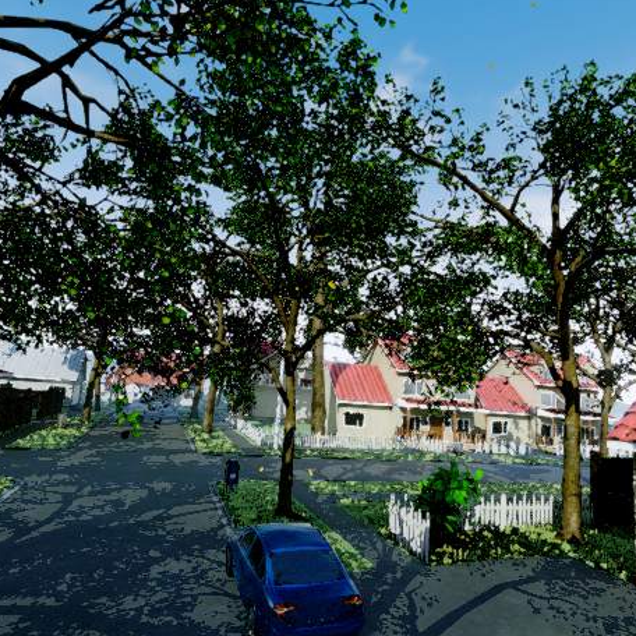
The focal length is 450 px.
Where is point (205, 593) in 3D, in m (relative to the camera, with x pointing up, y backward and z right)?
(-5.53, -8.79, -2.26)

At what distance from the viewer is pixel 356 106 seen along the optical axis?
11.7 meters

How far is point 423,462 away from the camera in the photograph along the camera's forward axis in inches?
1174

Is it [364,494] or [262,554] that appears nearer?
[262,554]

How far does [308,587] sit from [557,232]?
12881 mm

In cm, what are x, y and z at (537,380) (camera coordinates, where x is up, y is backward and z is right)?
(-607, -4360, 2115)

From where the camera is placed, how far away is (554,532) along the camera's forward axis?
1357 centimetres

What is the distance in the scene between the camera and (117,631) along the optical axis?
7206 millimetres

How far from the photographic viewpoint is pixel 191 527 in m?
12.7

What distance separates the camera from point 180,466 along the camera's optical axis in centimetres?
2157

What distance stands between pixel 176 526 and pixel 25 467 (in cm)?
1020

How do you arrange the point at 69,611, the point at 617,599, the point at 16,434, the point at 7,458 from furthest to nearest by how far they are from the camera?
the point at 16,434
the point at 7,458
the point at 617,599
the point at 69,611

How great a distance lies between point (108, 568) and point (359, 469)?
17.1 m

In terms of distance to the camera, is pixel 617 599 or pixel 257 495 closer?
pixel 617 599

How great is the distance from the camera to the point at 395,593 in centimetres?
926

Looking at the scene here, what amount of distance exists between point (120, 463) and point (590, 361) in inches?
1781

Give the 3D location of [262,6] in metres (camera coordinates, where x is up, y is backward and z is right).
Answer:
(3.40, -4.93, -0.61)

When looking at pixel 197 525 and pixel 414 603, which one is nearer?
pixel 414 603

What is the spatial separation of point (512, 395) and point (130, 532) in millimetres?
41658

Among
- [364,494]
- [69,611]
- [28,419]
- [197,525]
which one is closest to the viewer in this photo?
[69,611]

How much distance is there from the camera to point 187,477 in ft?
63.0

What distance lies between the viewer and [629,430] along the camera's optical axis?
36.1 ft

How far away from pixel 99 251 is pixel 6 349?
52129 mm
